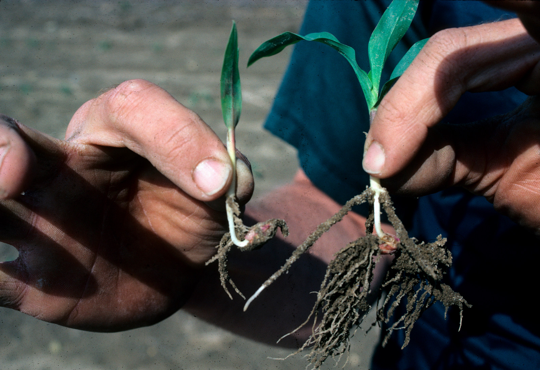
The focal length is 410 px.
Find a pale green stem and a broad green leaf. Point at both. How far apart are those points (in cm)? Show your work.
Pale green stem: at (377, 191), depth: about 16.4 cm
Broad green leaf: at (323, 39), depth: about 16.4 cm
Gap across the image: about 6.5 cm
Depth gap = 16.4 - 16.4 = 0.0 cm
Straight-line distance = sqrt(gap across the image^2 + depth gap^2) = sqrt(6.5^2 + 0.0^2) = 6.5 cm
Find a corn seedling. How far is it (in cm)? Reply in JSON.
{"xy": [232, 205], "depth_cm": 15.8}
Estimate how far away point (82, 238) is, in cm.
17.8
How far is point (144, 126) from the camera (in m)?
0.154
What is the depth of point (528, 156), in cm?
16.3
